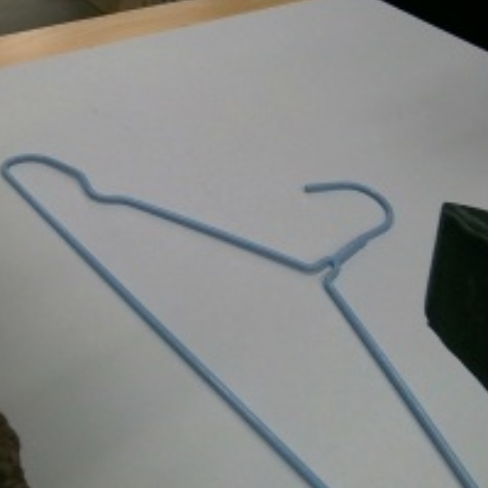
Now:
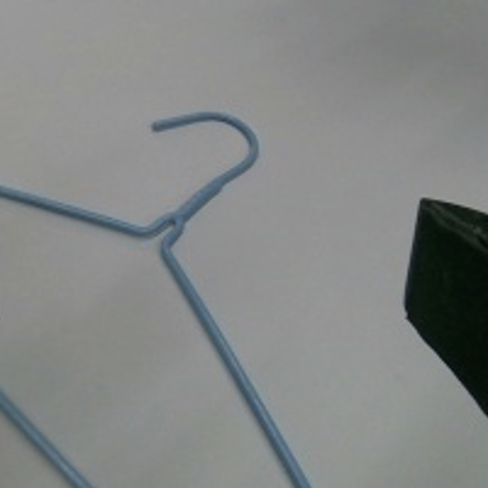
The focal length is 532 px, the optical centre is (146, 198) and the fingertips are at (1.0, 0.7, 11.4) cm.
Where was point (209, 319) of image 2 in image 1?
[371, 341]
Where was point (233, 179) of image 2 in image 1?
[375, 237]
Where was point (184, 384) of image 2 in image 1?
[355, 388]
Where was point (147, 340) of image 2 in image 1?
[321, 351]
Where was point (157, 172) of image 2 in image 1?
[312, 224]
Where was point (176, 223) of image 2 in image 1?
[334, 265]
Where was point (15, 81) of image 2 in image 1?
[189, 140]
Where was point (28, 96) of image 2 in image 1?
[201, 153]
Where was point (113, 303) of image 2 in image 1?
[290, 320]
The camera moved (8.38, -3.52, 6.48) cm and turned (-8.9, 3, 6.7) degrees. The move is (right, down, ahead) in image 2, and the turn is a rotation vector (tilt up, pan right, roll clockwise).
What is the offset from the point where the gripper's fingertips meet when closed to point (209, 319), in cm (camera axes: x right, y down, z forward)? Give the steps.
In image 1: (371, 341)
Lens distortion: small
With the camera's turn undone = (371, 341) rotated by (8.9, -3, -6.7) degrees = (343, 229)
Shift in x = 343 - 209 = 134 px
Pixels from centre = 343 - 146 = 197 px
Depth = (focal length * move right - pixels from centre * move ahead) / shift = (532 * 8.38 - 197 * 6.48) / 134 = (4458.16 - 1276.56) / 134 = 3181.6 / 134 = 23.7 cm
Right of the camera = (x - centre x) * depth / focal length = (209 - 146) * 23.7 / 532 = 2.8 cm
Down from the camera = (y - centre y) * depth / focal length = (319 - 198) * 23.7 / 532 = 5.4 cm
From the fingertips = (right, down, depth) - fingertips = (2.8, 5.4, 23.7) - (1.0, 0.7, 11.4) = (1.8, 4.7, 12.3) cm
If I closed now, would that point be between the fingertips? no
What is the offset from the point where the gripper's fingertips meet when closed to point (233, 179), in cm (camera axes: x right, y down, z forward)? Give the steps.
In image 1: (375, 237)
Lens distortion: small
With the camera's turn undone = (375, 237) rotated by (8.9, -3, -6.7) degrees = (342, 129)
Shift in x = 342 - 233 = 109 px
Pixels from centre = 342 - 146 = 196 px
Depth = (focal length * move right - pixels from centre * move ahead) / shift = (532 * 8.38 - 196 * 6.48) / 109 = (4458.16 - 1270.08) / 109 = 3188.08 / 109 = 29.2 cm
Right of the camera = (x - centre x) * depth / focal length = (233 - 146) * 29.2 / 532 = 4.8 cm
Down from the camera = (y - centre y) * depth / focal length = (179 - 198) * 29.2 / 532 = -1.0 cm
From the fingertips = (right, down, depth) - fingertips = (4.8, -1.0, 29.2) - (1.0, 0.7, 11.4) = (3.8, -1.7, 17.8) cm
If I closed now, would that point be between the fingertips? no
